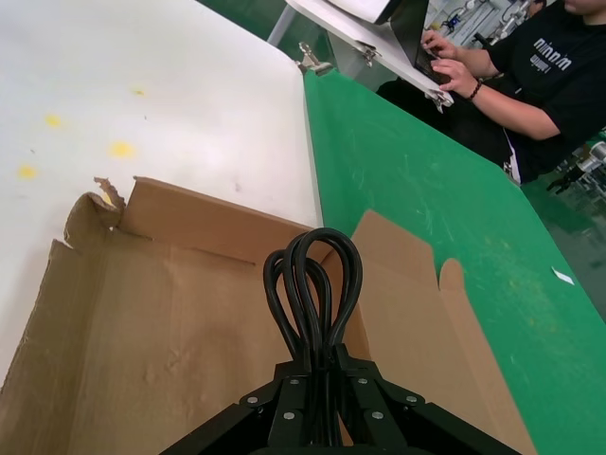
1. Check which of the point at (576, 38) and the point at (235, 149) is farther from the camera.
The point at (576, 38).
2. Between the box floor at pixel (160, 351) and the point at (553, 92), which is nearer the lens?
The box floor at pixel (160, 351).
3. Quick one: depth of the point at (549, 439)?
Approximately 375 mm.
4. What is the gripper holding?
a looped black cable
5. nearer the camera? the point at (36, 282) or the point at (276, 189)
The point at (36, 282).
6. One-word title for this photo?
Workbench
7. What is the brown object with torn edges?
It is an open cardboard box.
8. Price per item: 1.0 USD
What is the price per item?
The price per item is 1.0 USD.
